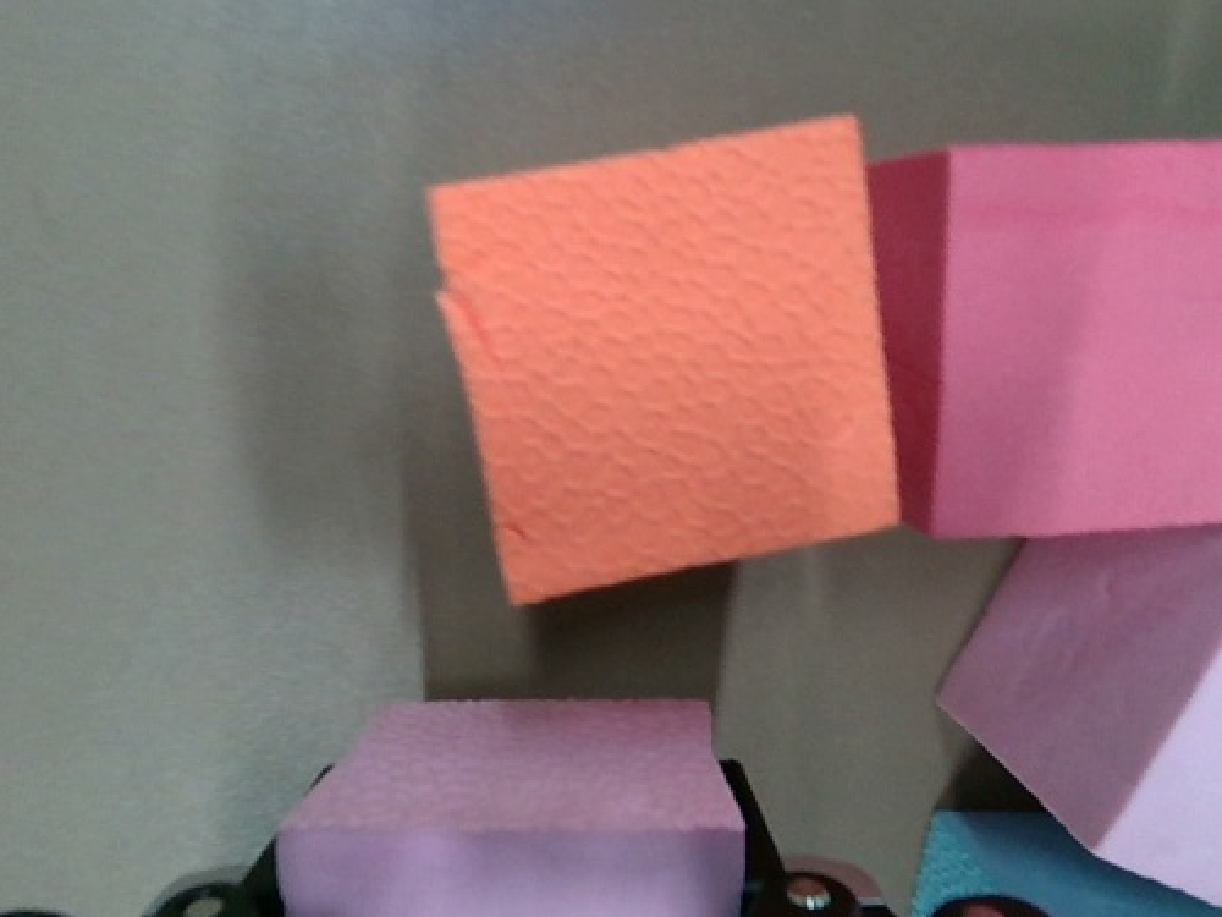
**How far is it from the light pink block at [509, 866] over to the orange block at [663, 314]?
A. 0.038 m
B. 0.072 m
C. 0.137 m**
B. 0.072 m

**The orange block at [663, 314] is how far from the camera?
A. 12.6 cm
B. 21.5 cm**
A. 12.6 cm

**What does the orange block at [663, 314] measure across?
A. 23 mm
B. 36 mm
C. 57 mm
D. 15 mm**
C. 57 mm

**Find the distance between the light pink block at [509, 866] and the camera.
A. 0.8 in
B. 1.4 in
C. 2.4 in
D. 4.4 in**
D. 4.4 in

